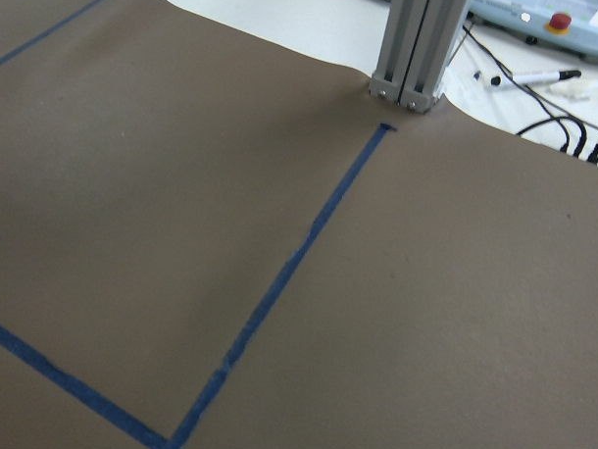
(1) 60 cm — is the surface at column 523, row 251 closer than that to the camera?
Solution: yes
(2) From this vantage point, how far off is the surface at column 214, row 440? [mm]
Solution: Close to 286 mm.
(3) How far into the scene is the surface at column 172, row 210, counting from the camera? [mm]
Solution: The depth is 386 mm.
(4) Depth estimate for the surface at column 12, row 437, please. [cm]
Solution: The camera is 28.2 cm from the surface at column 12, row 437.
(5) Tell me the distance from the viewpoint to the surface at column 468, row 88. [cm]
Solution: The camera is 64.6 cm from the surface at column 468, row 88.
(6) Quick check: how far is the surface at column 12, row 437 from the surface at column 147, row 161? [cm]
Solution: That's roughly 23.7 cm.
